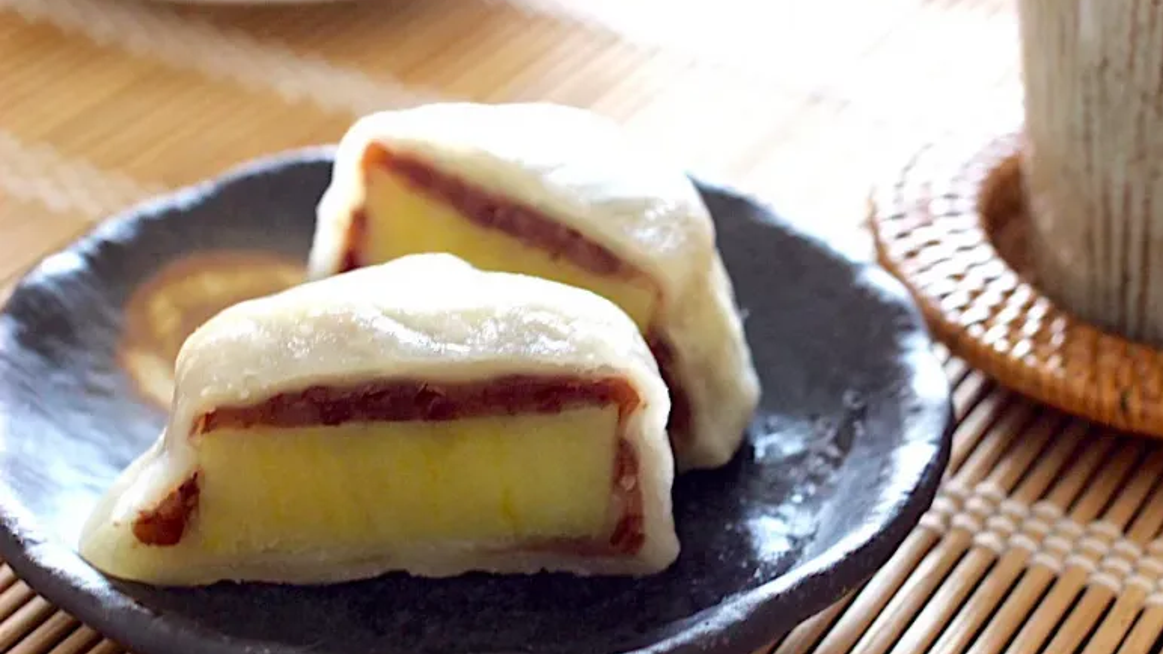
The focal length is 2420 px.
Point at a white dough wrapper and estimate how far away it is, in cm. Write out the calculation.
Pixel: (392, 350)
Opposite edges: (98, 504), (654, 363)
Apparent span = √((654 - 98)² + (504 - 363)²) = 574 px
Actual span ≈ 7.0 cm
Distance from the camera = focal length × actual span / apparent span = 2420 × 7.0 / 574 = 29.5 cm
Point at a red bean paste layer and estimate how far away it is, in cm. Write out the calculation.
Pixel: (422, 412)
Opposite edges: (192, 434), (639, 403)
Apparent span = √((639 - 192)² + (434 - 403)²) = 448 px
Actual span ≈ 5.5 cm
Distance from the camera = focal length × actual span / apparent span = 2420 × 5.5 / 448 = 29.7 cm
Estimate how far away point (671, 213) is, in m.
0.326
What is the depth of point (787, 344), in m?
0.347
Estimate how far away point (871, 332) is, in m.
0.337
